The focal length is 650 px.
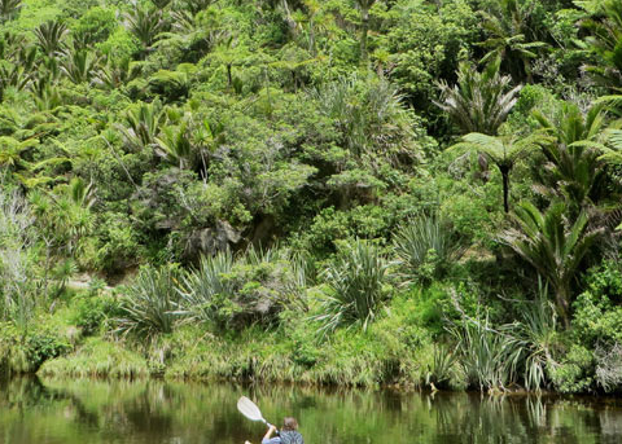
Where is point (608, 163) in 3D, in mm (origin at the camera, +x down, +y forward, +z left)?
(-1346, 15181, -6782)

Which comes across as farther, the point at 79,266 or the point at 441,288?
the point at 79,266

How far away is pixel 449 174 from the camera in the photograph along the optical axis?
20756mm

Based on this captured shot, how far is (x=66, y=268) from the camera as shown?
21626mm

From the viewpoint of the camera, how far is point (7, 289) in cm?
1923

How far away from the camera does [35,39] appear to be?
3762 cm

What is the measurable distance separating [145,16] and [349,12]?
40.8ft

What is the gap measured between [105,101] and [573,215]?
21.0 meters

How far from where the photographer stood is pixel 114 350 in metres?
18.9

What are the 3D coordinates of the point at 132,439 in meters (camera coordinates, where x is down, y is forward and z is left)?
(3.60, 10.67, 2.96)

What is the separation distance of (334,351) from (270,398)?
7.54 ft

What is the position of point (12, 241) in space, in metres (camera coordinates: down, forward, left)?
(0.61, 19.74, 9.37)

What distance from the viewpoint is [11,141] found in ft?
80.0

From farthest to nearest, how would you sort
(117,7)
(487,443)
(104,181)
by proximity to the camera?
1. (117,7)
2. (104,181)
3. (487,443)

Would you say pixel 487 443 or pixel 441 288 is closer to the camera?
pixel 487 443

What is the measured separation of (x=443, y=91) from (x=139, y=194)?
461 inches

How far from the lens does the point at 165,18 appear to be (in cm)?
3547

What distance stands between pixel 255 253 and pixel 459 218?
6.67 meters

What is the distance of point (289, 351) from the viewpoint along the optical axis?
17.1 m

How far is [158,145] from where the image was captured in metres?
22.8

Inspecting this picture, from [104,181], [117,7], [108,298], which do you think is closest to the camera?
[108,298]

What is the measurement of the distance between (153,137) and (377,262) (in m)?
10.8

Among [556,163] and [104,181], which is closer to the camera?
[556,163]
